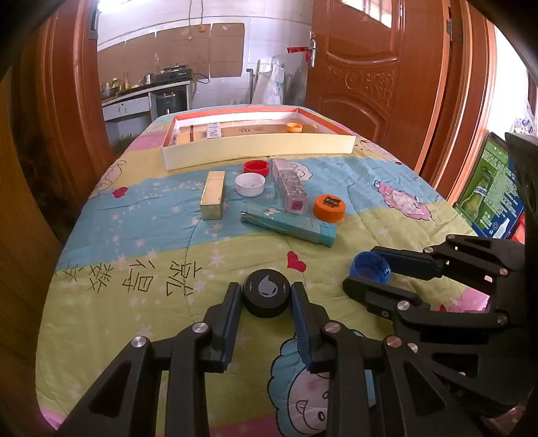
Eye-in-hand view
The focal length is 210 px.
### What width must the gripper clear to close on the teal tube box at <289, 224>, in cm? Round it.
Maybe 2 centimeters.

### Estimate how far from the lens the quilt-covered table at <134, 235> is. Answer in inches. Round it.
The camera is 6 inches from the quilt-covered table at <134, 235>.

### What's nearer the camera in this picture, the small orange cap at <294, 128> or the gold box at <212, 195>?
That's the gold box.

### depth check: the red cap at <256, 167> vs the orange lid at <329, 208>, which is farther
The red cap, it's more distant.

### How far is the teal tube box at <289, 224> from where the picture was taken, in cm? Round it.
16 centimeters.

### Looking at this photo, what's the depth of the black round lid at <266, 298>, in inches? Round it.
Its depth is about 4 inches.

